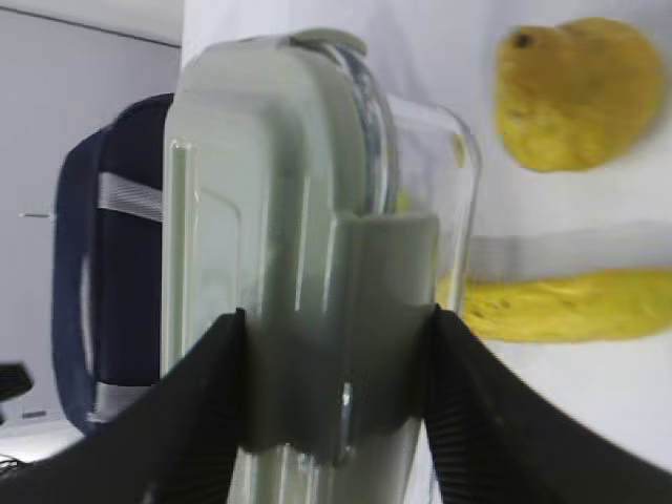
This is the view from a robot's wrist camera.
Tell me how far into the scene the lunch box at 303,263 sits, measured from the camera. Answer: 9.8 centimeters
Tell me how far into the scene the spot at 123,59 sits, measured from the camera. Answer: 106.4 centimeters
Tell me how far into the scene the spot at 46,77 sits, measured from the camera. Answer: 98.2 centimeters
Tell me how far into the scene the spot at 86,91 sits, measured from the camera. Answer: 102.7 centimeters
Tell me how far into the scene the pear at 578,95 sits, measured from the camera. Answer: 21.6 centimeters
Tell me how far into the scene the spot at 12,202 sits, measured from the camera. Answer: 97.6 centimeters
